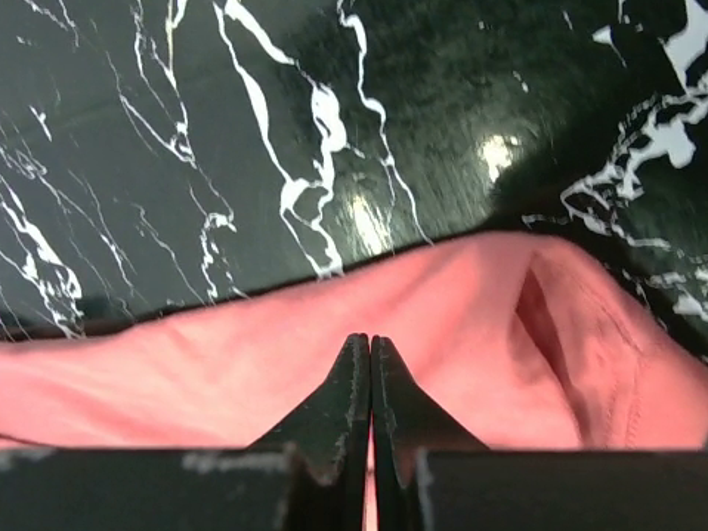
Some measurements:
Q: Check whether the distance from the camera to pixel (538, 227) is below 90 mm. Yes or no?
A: no
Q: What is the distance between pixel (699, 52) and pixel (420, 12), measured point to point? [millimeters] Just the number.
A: 69
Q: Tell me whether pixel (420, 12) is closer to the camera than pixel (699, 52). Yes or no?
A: no
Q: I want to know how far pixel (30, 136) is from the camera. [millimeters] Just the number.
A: 281
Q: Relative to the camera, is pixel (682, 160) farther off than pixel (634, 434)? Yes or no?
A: no
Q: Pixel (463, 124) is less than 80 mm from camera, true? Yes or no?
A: no
